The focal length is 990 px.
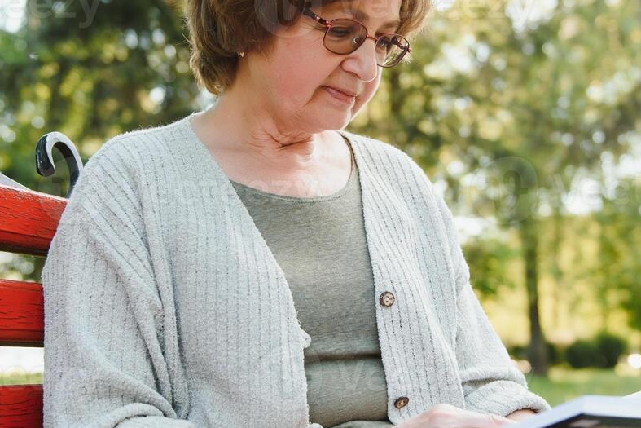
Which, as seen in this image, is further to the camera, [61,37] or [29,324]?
[61,37]

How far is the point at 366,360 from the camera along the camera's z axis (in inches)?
81.0

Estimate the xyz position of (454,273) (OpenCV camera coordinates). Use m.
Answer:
(0.31, 0.14, 2.30)

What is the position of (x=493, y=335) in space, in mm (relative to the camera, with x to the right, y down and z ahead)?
(414, 291, 2365)

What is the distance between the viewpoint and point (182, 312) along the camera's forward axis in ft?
6.10

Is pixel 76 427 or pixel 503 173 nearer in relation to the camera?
pixel 76 427

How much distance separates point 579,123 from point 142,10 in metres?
10.0

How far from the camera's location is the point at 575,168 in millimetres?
17183

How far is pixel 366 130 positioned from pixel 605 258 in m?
14.4

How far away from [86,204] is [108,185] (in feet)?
0.23

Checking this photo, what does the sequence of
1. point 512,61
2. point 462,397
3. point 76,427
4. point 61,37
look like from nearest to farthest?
point 76,427 < point 462,397 < point 61,37 < point 512,61

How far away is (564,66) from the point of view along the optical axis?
15932 millimetres

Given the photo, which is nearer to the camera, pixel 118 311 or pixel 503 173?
pixel 118 311

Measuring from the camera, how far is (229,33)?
2.26 m

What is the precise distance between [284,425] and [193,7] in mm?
1070

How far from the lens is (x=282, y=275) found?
6.32 ft

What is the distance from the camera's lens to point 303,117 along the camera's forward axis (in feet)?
7.11

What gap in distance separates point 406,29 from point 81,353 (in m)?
1.18

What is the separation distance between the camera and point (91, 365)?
5.48ft

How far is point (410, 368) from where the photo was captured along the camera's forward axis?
203 centimetres

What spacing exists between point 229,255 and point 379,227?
430 millimetres

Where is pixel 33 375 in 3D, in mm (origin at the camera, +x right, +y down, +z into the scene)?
(-921, 519, 3205)

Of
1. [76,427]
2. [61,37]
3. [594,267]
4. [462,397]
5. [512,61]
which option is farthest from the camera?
[594,267]
